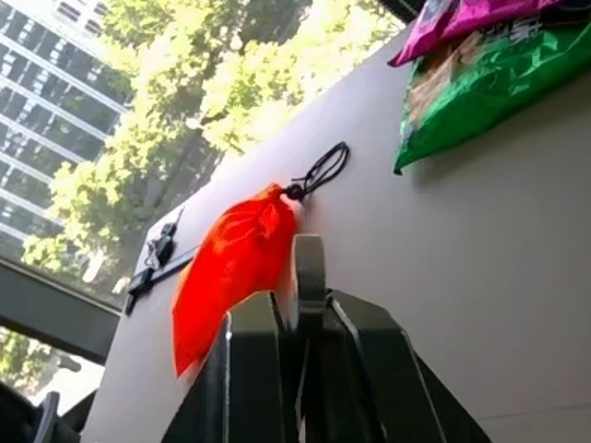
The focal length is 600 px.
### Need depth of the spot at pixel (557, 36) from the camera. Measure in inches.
Maybe 15.2 inches.

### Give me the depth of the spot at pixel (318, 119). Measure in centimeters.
Its depth is about 67.7 centimeters.

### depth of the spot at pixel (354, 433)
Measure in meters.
About 0.065 meters.

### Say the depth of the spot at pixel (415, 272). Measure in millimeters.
It's about 423 millimeters away.

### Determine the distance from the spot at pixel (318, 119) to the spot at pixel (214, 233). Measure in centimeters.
Around 19.1 centimeters.

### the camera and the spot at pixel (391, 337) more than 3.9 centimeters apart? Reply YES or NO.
YES.

